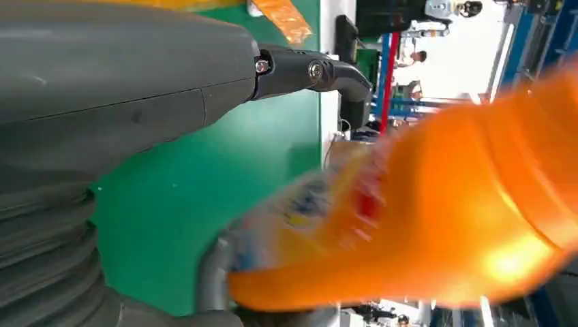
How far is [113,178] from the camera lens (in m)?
0.31

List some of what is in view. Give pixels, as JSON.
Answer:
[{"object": "bottle", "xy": [436, 218]}]
